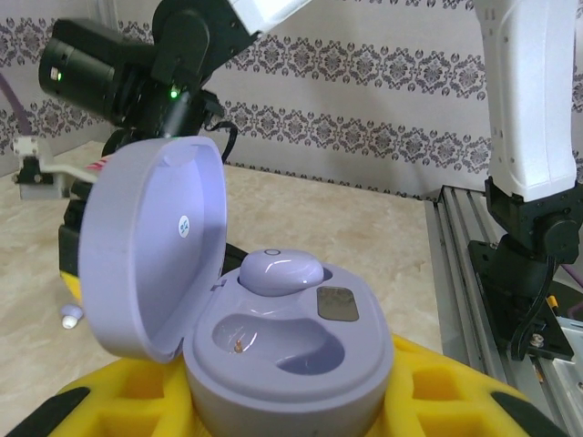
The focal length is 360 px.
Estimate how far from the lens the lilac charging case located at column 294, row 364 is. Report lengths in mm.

68 mm

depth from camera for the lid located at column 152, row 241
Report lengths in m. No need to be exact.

0.07 m

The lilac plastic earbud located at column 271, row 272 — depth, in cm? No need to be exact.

8 cm

